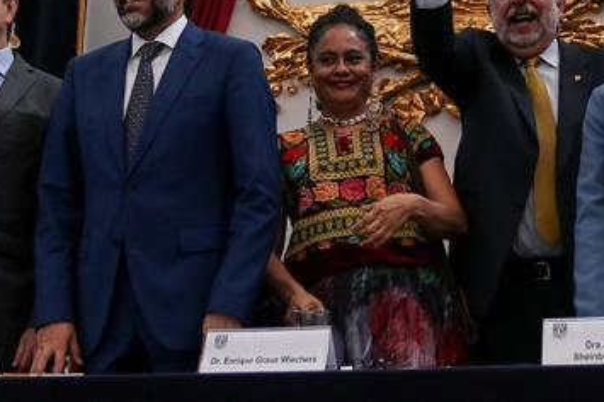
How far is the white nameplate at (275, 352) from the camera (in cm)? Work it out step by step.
Endpoints: (201, 352), (333, 349)
Physical span ≈ 18.0 cm
Span in the image = √((333 − 201)² + (352 − 349)²) = 132 px
Focal length ≈ 1380 px
Distance from the camera = focal length × physical span ÷ span in the image = 1380 × 18.0 ÷ 132 = 188.2 cm
